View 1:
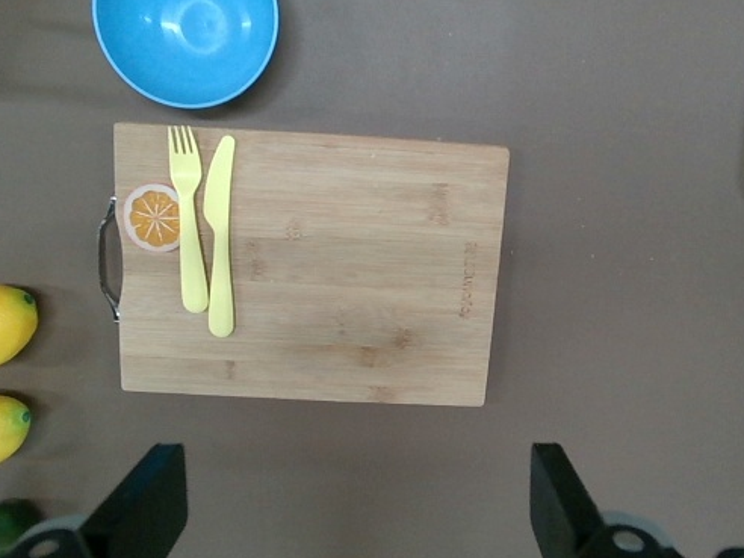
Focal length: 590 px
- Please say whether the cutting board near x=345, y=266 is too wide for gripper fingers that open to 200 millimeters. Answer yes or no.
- Yes
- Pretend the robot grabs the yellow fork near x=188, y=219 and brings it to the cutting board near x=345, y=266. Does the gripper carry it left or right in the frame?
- Right
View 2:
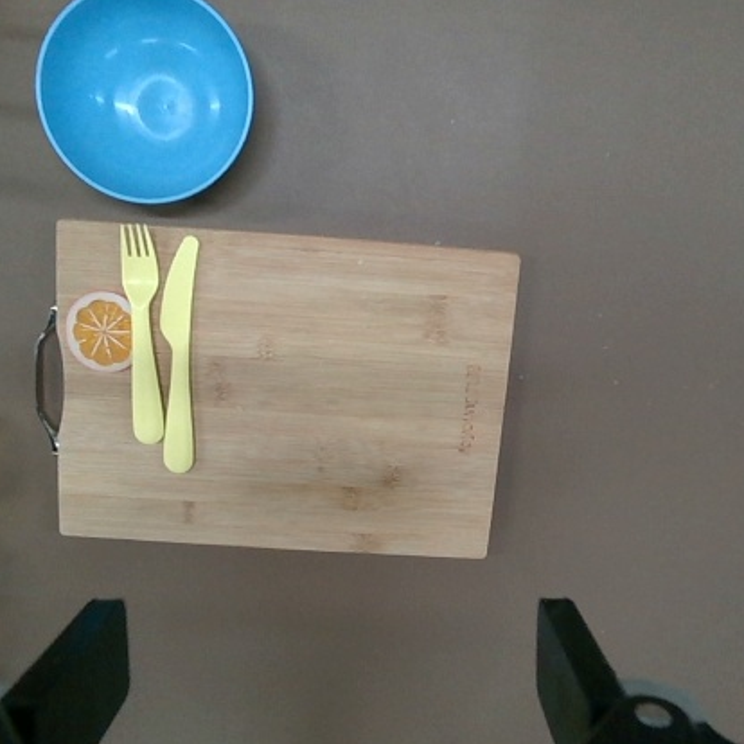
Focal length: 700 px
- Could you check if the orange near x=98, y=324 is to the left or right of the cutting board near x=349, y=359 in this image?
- Left
